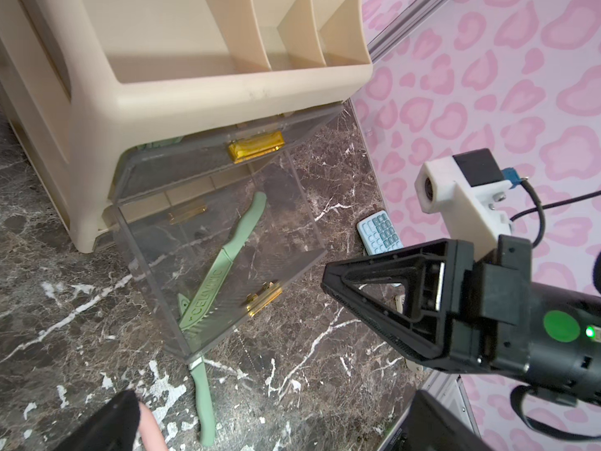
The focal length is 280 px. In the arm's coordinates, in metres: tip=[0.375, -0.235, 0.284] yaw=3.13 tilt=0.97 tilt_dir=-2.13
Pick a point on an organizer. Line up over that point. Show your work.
Organizer: pixel (79, 80)
Where the gripper would land: (121, 362)
Error right in the picture ~ -0.072 m
Error up in the picture ~ 0.098 m
Picture right, in the arm's axes = (cos(yaw), sin(yaw)) = (cos(3.13), sin(3.13)) = (-1.000, 0.012)
Picture up, in the arm's axes = (-sin(yaw), cos(yaw)) = (-0.012, -1.000)
Move = error right * picture right + error up * picture up = -0.072 * (-1.000, 0.012) + 0.098 * (-0.012, -1.000) = (0.071, -0.099) m
Goal = tip + move = (0.375, -0.235) + (0.071, -0.099) = (0.446, -0.334) m
Length of the move = sqrt(0.071**2 + (-0.099)**2) = 0.122 m
Lined up already (within 0.02 m)? 0.122 >= 0.02, so no
